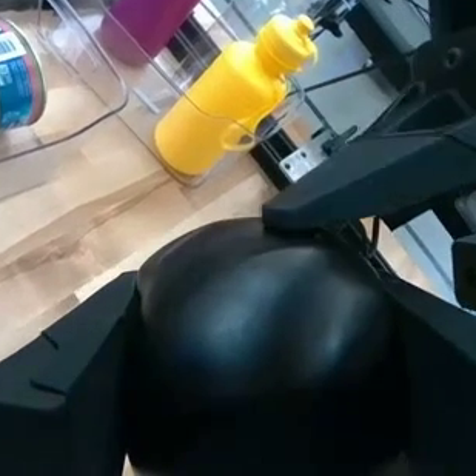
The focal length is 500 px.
Question: Give the true size of the yellow bottle located at (205, 128) along its longest axis. Answer in cm. Roughly is fine. Return JSON.
Answer: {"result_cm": 20}

Question: Would the yellow bottle located at (205, 128) go between two walls 20 centimetres apart? Return JSON.
Answer: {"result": true}

Question: Could you estimate how far the yellow bottle located at (205, 128) is from the camera in cm? Roughly is fine. Return JSON.
Answer: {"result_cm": 48}

